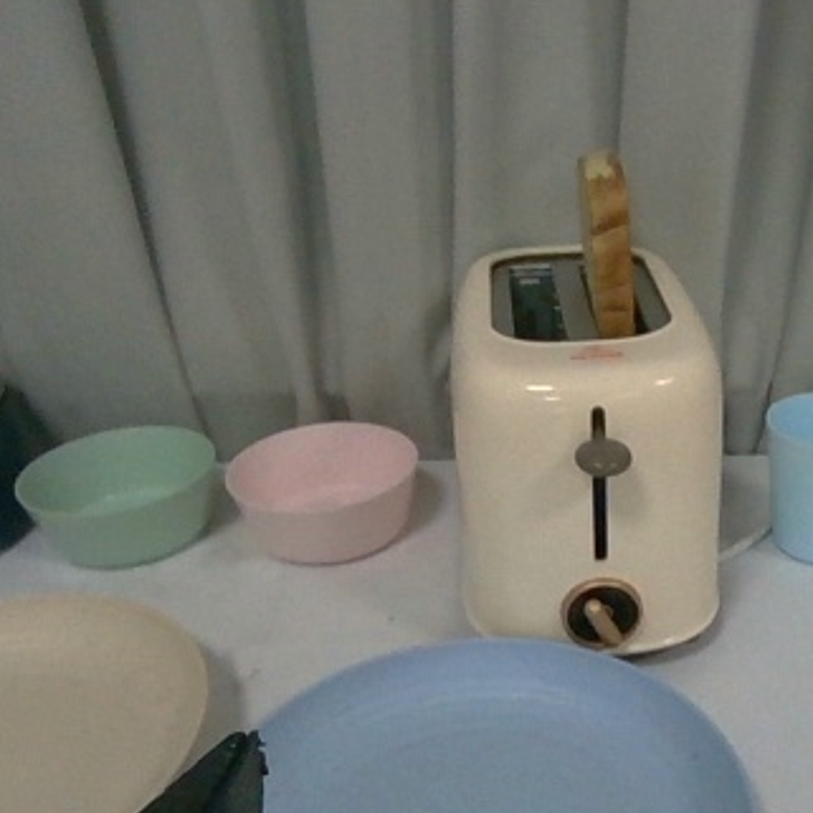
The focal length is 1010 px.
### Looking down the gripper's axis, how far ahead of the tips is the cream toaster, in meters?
0.329m

